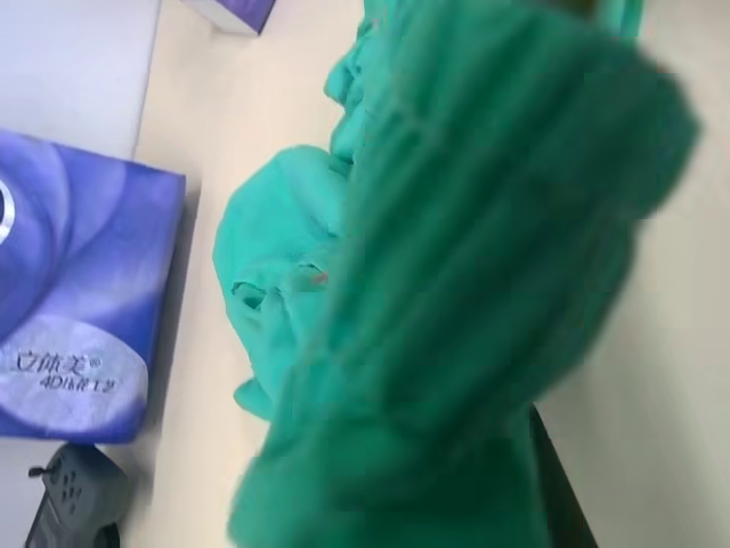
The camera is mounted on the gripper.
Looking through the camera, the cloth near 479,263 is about 4 inches away.
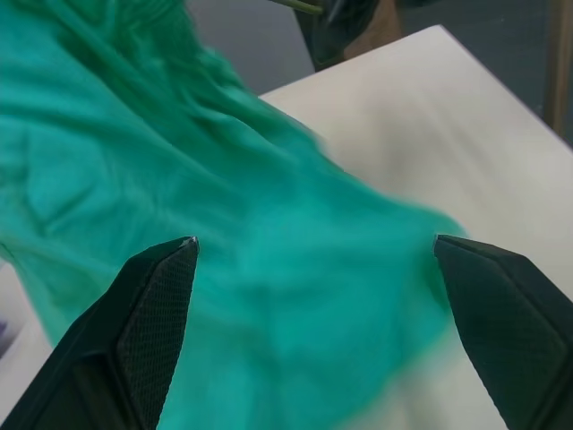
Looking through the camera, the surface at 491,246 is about 3 inches away.
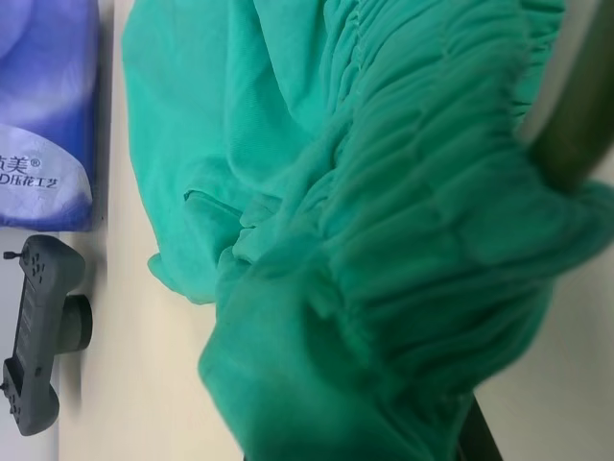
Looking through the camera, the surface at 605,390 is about 4 inches away.
